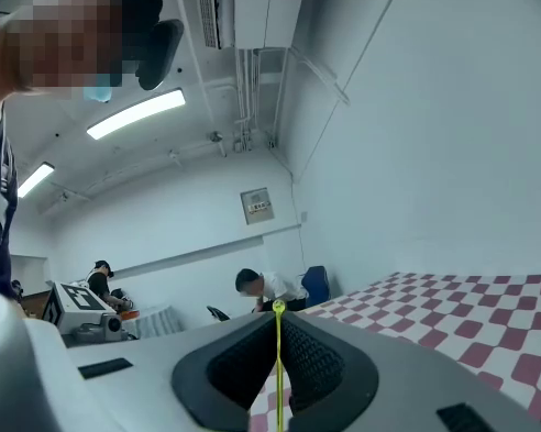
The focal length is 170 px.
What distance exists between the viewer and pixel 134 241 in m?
2.495

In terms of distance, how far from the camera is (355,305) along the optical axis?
2.332 feet

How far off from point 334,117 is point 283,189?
1711 mm

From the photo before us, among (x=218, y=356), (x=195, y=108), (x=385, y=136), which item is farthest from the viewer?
(x=195, y=108)

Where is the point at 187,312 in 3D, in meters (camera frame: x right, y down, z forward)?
(-1.425, 1.603, 2.389)

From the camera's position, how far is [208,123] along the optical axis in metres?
2.445

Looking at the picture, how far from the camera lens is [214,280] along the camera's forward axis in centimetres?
255.3

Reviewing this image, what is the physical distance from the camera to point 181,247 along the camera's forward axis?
2.551 m

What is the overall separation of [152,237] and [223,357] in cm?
320.8

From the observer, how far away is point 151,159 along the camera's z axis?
246.8 centimetres

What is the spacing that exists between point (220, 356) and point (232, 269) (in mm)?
2751

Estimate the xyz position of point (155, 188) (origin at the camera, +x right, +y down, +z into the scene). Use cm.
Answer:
(-208.9, -52.6, 272.1)

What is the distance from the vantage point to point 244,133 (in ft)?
8.508

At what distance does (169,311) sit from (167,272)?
0.720 meters

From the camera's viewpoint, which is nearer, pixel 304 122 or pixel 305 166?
pixel 304 122

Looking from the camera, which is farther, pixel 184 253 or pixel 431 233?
pixel 184 253

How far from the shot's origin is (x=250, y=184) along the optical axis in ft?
9.428

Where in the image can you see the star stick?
[278,390]
